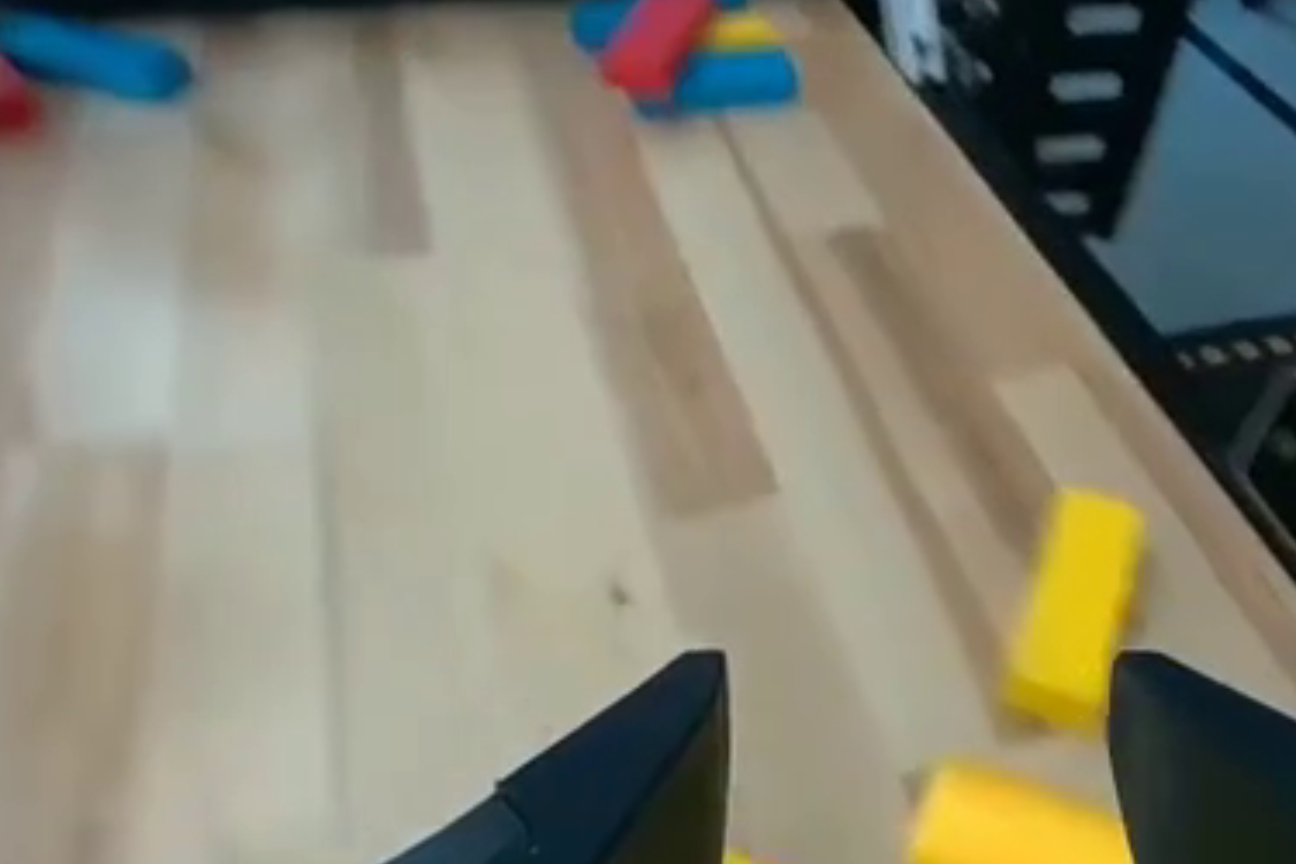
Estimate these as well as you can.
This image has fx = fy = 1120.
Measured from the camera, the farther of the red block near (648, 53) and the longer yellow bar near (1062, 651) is the red block.
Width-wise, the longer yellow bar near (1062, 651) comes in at 2.5 cm.
